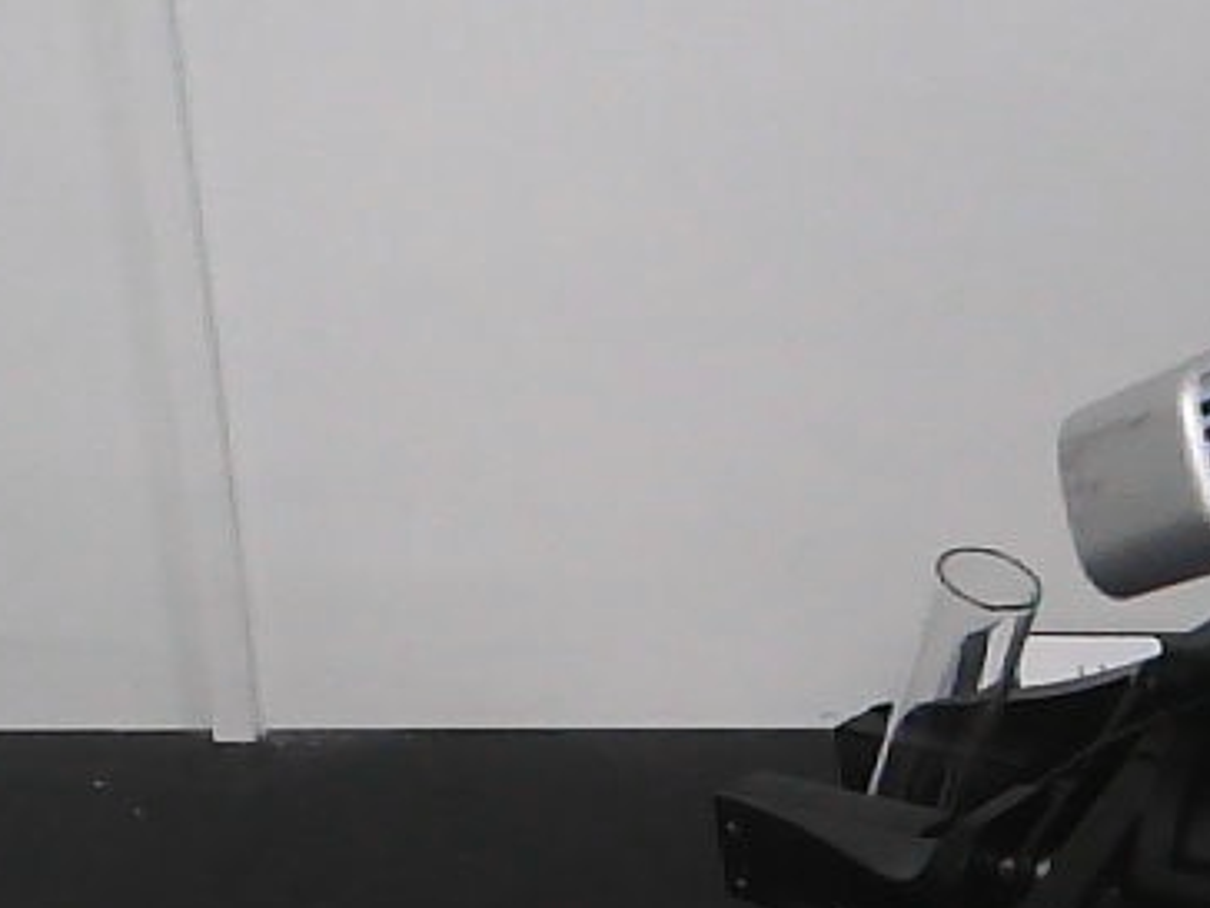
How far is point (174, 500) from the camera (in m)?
0.942
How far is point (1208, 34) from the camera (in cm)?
83.9
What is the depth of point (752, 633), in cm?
98.3
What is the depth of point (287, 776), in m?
0.967
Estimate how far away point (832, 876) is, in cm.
27.7
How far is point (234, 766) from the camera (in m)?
0.973
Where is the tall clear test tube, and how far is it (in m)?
(998, 590), 0.967 m
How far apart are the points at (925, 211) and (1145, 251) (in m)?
0.123
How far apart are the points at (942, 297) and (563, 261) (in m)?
0.207
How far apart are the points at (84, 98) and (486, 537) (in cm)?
31.9
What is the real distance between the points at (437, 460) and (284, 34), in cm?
24.1
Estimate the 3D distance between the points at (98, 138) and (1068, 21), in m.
0.507
